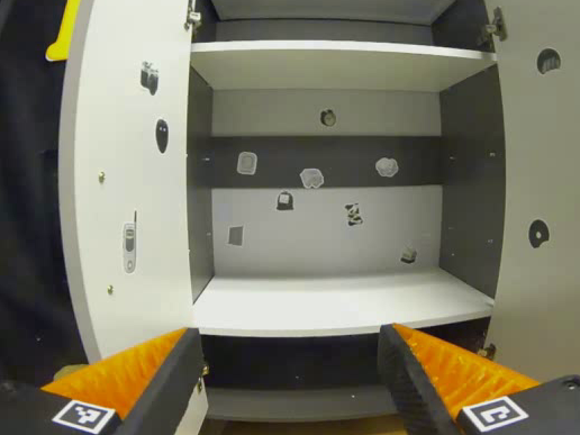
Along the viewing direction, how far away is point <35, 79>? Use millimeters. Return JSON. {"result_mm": 233}
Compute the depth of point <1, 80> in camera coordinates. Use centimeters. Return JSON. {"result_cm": 21.9}
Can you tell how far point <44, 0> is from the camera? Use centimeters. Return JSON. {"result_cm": 21.7}
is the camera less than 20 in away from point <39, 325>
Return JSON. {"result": true}
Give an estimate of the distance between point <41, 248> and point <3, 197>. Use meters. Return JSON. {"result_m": 0.063}
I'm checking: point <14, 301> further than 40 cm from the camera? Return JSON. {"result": false}
